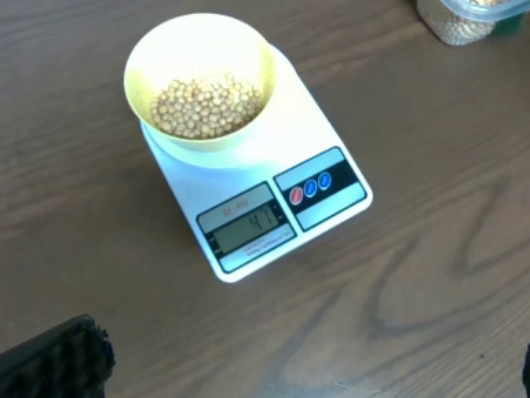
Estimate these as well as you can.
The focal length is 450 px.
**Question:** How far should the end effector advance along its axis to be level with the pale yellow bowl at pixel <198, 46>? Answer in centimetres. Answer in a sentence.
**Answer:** The forward offset of the pale yellow bowl at pixel <198, 46> from the gripper's fingertips along the approach axis is 32.7 centimetres.

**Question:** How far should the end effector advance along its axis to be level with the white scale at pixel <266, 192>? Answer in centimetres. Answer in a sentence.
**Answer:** The forward offset of the white scale at pixel <266, 192> from the gripper's fingertips along the approach axis is 27.1 centimetres.

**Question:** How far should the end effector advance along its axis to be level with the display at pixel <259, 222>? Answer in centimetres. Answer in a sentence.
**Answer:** The forward offset of the display at pixel <259, 222> from the gripper's fingertips along the approach axis is 25.3 centimetres.

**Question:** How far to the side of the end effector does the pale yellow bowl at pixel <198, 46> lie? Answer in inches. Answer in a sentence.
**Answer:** With respect to the gripper tips, the lateral displacement of the pale yellow bowl at pixel <198, 46> is 4.2 inches left.

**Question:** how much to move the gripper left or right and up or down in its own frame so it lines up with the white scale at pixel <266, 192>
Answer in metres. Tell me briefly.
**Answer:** The gripper should go 0.048 metres left and 0.096 metres down.

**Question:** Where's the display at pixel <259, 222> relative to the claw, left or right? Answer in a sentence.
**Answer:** Compared with the jaws, the display at pixel <259, 222> is off to the left.

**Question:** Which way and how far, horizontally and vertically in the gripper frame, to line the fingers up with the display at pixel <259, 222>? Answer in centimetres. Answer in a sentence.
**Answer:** It's 5.3 centimetres left and 11.6 centimetres down in the gripper's frame.

